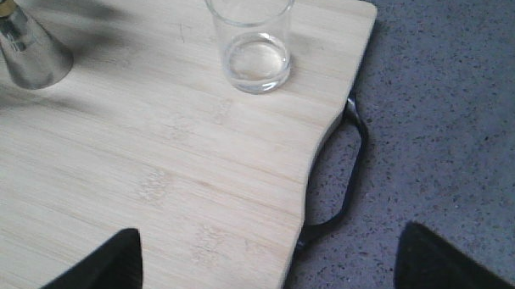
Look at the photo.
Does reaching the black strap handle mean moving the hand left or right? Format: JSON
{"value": "right"}

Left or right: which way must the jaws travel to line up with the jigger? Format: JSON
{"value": "left"}

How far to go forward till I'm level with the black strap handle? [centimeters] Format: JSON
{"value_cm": 9.2}

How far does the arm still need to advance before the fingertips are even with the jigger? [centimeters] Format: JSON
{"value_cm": 16.5}

